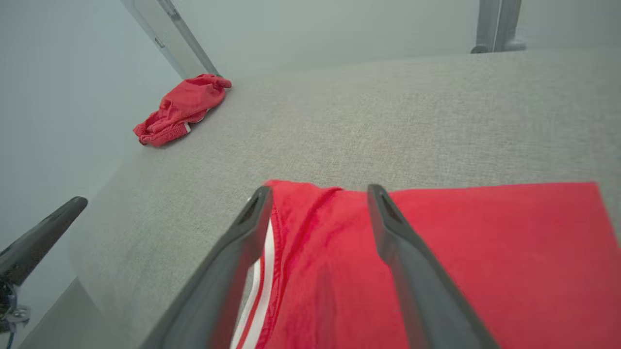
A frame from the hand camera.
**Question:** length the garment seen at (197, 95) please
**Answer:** 190 mm

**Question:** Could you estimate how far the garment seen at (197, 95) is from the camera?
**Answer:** 432 mm

